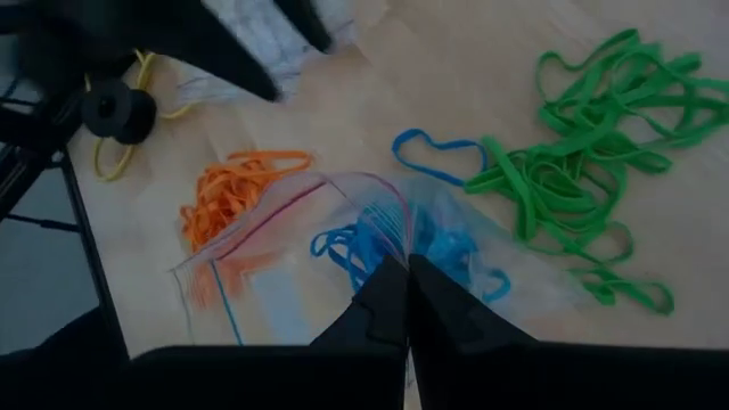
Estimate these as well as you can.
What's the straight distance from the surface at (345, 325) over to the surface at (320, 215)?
250 mm
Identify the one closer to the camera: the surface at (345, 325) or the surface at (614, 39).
the surface at (345, 325)
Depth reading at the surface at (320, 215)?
311 mm
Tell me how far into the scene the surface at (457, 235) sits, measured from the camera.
253 mm
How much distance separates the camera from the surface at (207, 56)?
171 mm
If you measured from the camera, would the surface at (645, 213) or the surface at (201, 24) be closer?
the surface at (201, 24)
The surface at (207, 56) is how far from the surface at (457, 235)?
182 mm
